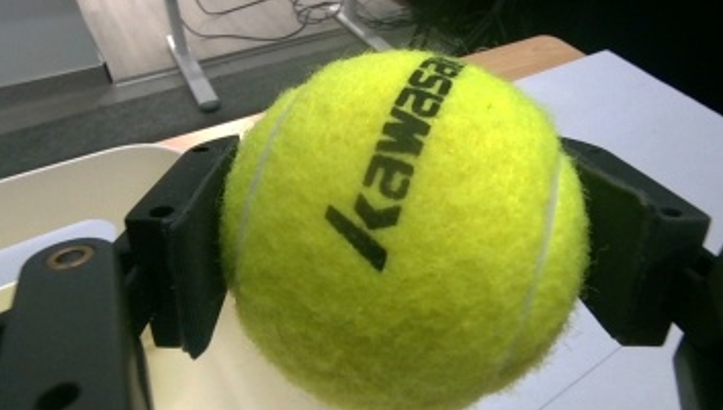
does the surface at (x=398, y=29) sit closer to the lens than the surface at (x=164, y=304) does
True or false? false
What's the z-distance of the surface at (x=27, y=224) from the camera? Use inches. 8.4 in
When you look at this picture and think about how far things are from the camera, which would you say is nearer, the surface at (x=562, y=240) or the surface at (x=699, y=66)? the surface at (x=562, y=240)
camera to the surface at (x=257, y=173) distance pls
Use inches. 3.1 in
How far does the surface at (x=506, y=216) lie from the point of view of this shot? Use inches. 2.7 in
